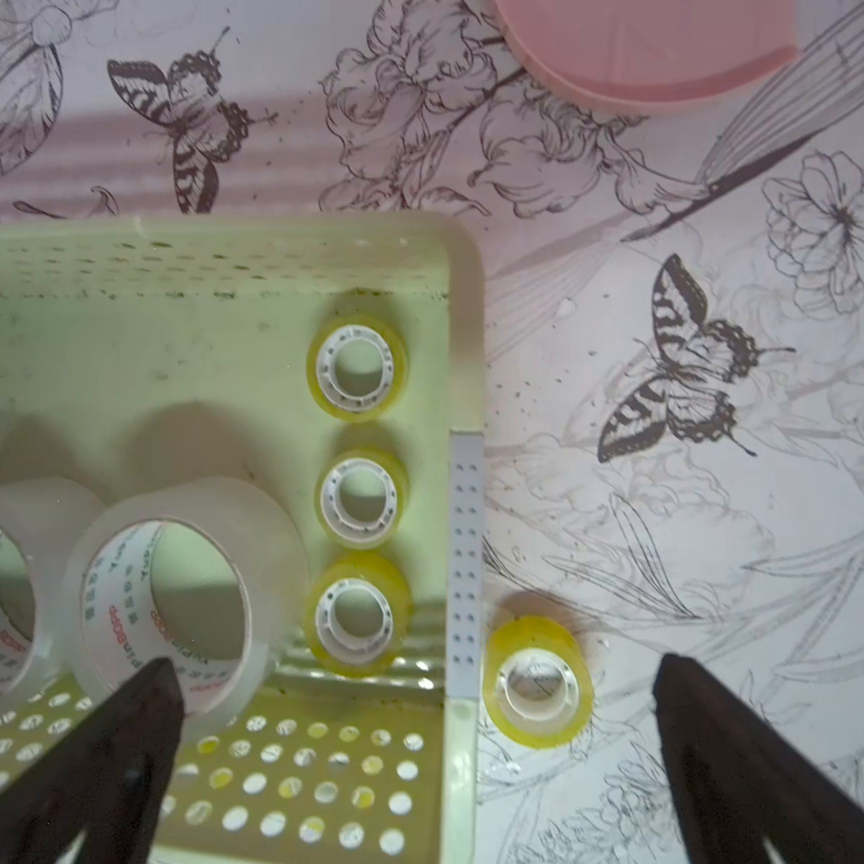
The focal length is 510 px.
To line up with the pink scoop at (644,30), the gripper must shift right.
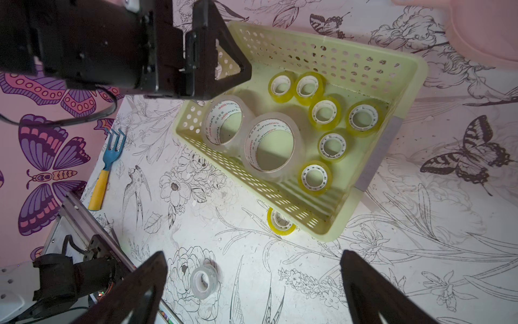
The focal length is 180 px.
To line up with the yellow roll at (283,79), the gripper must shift right.
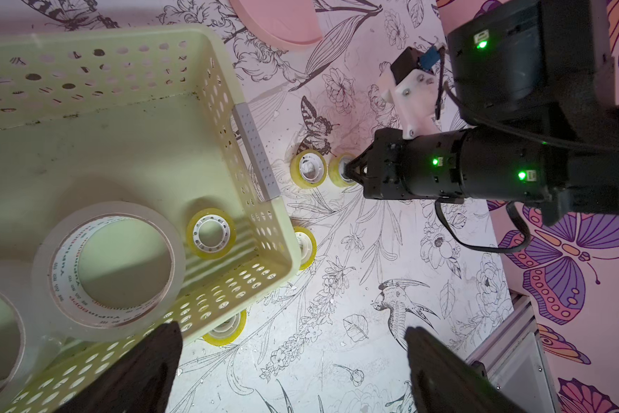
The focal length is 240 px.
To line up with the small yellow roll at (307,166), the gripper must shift right.
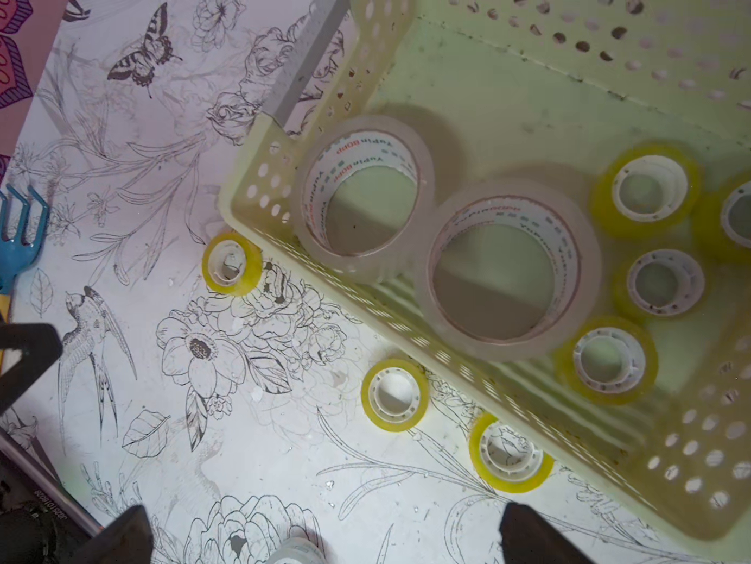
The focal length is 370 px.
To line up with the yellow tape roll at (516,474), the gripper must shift right.
